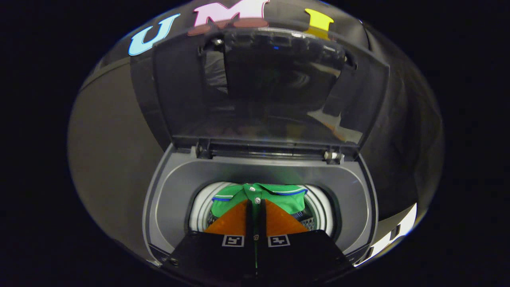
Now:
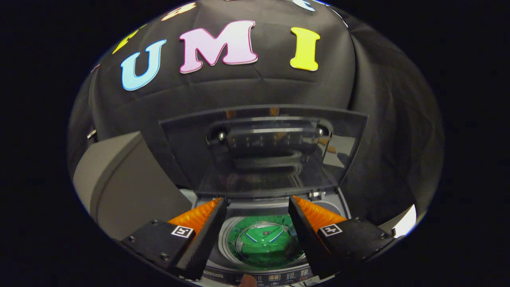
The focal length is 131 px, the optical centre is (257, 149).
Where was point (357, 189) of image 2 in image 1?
hidden
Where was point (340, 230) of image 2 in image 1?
on the gripper
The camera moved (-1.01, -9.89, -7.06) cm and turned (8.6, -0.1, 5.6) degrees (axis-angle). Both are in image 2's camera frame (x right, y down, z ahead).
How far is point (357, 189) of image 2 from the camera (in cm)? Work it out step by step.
In image 1: hidden, so can't triangulate
Depth ~ 64.1 cm
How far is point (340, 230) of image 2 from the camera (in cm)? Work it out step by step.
In image 1: it moves with the camera, so can't triangulate
Depth ~ 5.9 cm
